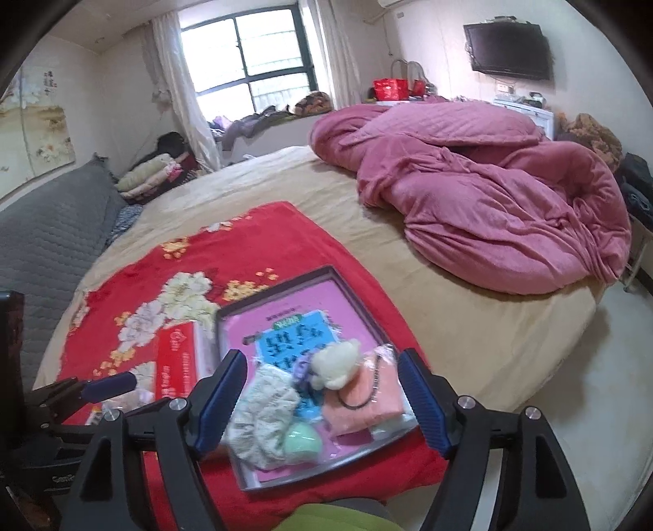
**Question:** Estimate how far from the lens point <494, 277> is. (in mm) No need to be exact.
**Answer:** 341 mm

**Question:** Estimate how far point <168, 338> lies from point <176, 409> in the physical scene. (in mm) No need to be exact.
**Answer:** 284 mm

**Question:** Need depth of point <437, 402> from the camera. (in mm) No need to be exact.
**Answer:** 79 mm

**Question:** Checking: how far is point <385, 373> from my camera right now in mm? No need to be exact.
**Answer:** 251 mm

**Question:** So how far away from us is point <176, 409> in this picture in mm? No need to be exact.
**Answer:** 72 mm

**Question:** Assess if point <286, 188> is at a larger distance from the camera than point <168, 338>.
**Answer:** yep

**Question:** Let me know whether point <414, 283> is farther from the camera than 900 mm.
**Answer:** nope

**Question:** How much is the distance from point <437, 402> to point <494, 277> in mm? No need to be exact.
**Answer:** 357 mm

